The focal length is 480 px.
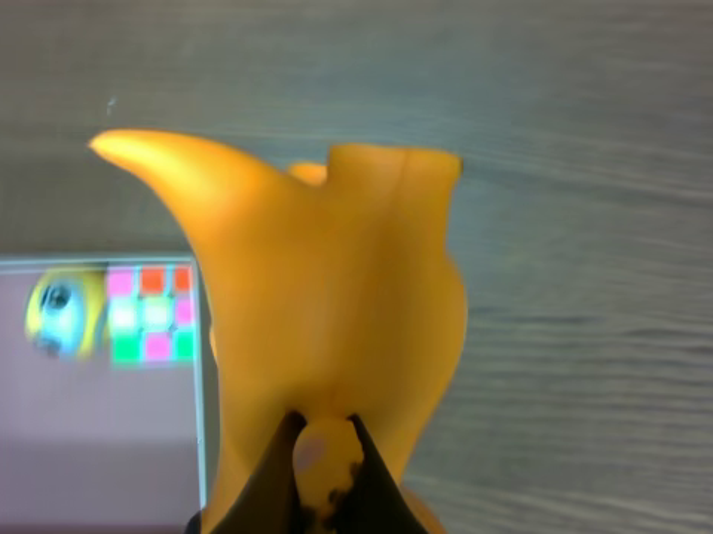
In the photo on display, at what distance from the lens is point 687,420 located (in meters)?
0.332

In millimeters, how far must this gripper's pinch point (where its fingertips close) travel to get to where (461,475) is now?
270

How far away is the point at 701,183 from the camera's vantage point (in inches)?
12.97

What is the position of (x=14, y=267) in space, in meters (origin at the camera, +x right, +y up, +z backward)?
(-0.243, -0.001, -0.321)

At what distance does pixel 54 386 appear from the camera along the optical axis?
0.324m

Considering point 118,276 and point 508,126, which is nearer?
point 118,276

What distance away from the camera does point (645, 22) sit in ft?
1.072

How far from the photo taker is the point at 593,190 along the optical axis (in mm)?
328

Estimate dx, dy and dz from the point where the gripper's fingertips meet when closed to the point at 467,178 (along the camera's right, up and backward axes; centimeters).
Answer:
(8.1, 9.3, -23.2)

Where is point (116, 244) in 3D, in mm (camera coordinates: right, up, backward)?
(-167, 16, -323)

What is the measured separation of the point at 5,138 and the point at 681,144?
0.460m

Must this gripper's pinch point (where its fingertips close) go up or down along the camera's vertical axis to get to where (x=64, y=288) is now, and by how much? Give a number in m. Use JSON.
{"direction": "up", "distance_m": 0.022}

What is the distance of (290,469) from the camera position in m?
0.069

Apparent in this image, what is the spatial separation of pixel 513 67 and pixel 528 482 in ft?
0.908

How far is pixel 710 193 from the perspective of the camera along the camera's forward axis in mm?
330

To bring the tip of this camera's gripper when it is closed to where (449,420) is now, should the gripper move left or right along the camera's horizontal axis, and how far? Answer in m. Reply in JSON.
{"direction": "right", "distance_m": 0.070}

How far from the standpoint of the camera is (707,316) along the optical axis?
1.086 ft

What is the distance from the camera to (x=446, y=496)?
331 millimetres

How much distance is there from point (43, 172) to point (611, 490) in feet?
1.459

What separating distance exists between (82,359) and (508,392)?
0.295 metres

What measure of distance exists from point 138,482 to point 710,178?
43.5 centimetres

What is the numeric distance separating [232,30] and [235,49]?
1.3cm

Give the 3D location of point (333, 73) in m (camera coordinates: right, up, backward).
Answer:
(-0.016, 0.131, -0.324)

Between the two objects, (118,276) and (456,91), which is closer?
(118,276)

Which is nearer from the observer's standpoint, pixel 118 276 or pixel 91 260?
pixel 118 276
